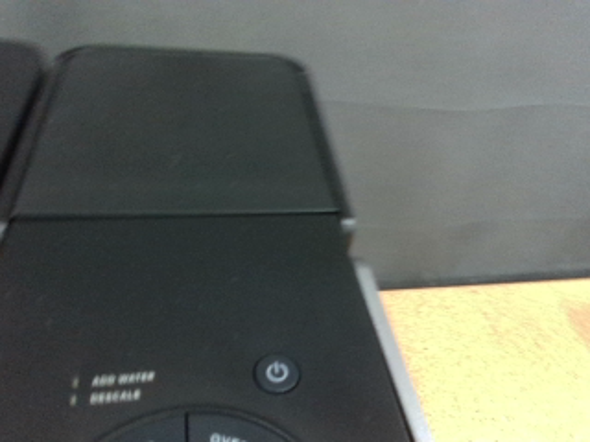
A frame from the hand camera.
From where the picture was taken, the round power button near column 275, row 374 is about 14.8 centimeters away.
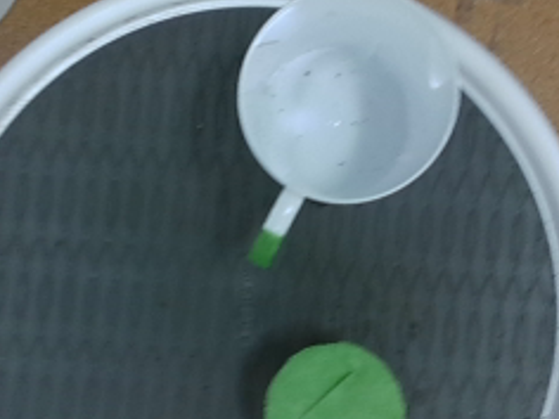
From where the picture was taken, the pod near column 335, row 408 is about 27.5 centimeters away.
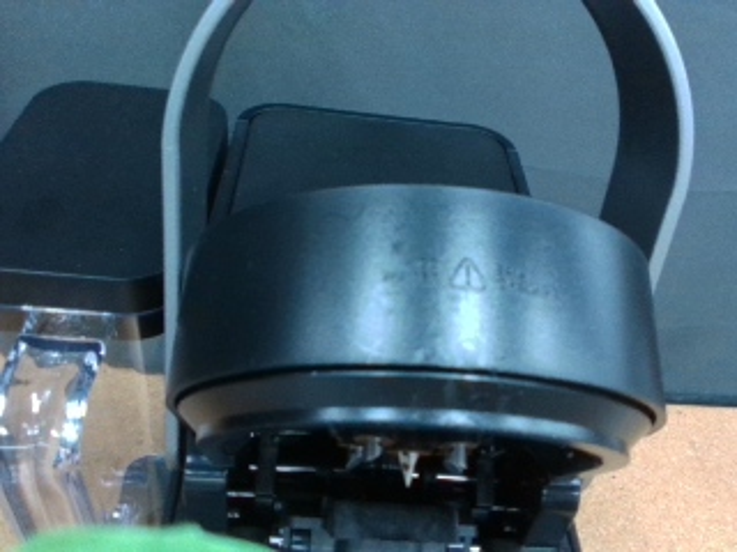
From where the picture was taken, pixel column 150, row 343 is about 23.9 centimeters away.
